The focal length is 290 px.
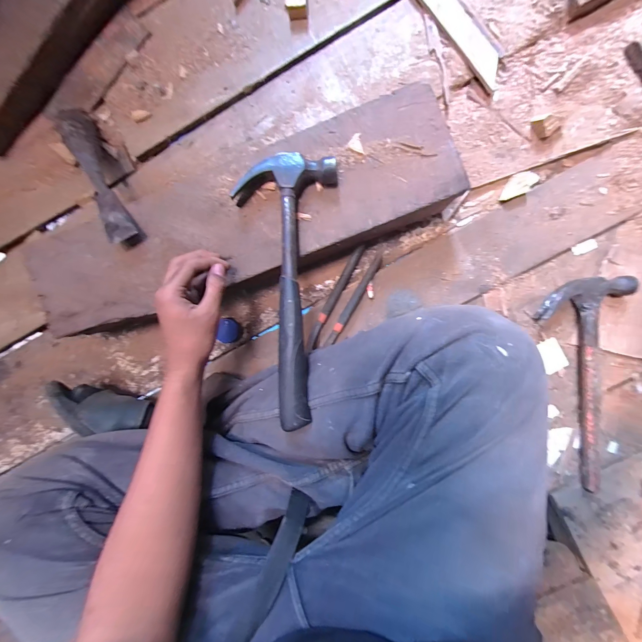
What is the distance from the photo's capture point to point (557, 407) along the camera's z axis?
44.8 centimetres

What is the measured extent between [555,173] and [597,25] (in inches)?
8.00

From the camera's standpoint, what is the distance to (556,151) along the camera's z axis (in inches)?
16.74

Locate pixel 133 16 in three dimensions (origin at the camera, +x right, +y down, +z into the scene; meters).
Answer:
(-0.288, -0.466, 0.446)

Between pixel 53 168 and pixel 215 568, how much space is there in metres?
0.616

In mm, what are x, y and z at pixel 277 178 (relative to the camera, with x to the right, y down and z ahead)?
(-51, -166, 338)

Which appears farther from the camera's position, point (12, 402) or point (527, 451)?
point (12, 402)

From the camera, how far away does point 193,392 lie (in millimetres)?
315

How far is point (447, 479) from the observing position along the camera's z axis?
250 millimetres

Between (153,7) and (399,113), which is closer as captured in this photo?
(399,113)

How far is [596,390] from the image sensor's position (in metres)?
0.419

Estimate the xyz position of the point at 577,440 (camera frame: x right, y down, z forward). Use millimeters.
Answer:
(395, 184, 448)

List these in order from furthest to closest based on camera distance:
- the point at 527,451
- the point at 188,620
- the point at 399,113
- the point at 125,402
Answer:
the point at 125,402, the point at 399,113, the point at 188,620, the point at 527,451

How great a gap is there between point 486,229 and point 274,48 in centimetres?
41.6

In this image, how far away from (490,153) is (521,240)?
0.136 m

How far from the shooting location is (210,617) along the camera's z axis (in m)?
0.278

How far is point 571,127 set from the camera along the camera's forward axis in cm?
42.0

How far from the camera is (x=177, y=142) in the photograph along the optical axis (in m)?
0.457

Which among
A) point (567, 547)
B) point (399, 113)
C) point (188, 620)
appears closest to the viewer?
point (188, 620)

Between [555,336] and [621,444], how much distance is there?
200mm

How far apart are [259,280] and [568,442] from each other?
539 mm

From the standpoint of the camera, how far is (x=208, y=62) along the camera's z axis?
44.3 cm

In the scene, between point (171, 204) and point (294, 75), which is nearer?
point (171, 204)
